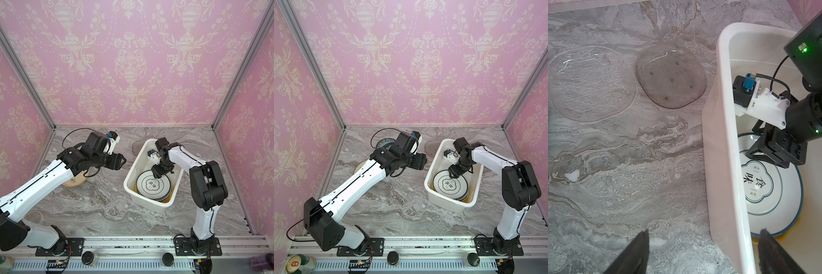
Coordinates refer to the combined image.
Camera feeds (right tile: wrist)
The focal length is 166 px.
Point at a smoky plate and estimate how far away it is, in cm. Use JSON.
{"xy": [671, 76], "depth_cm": 37.6}
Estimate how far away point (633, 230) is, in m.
0.287
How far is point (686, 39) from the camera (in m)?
0.412
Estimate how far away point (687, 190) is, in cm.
32.7
